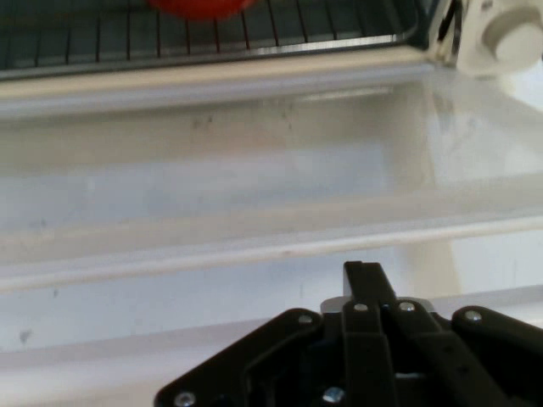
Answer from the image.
Operator: Is the spot at pixel column 167, row 173 more in the foreground than the spot at pixel column 268, row 336?
Robot: No
Operator: Could you estimate how much farther the spot at pixel column 164, row 135 is from the camera than the spot at pixel column 207, row 53? I need it in centimetres. Spell it out.
Robot: Seven centimetres
Operator: Estimate depth: the spot at pixel column 54, row 197. I need it in centimetres. Spell it out.
Robot: Forty centimetres
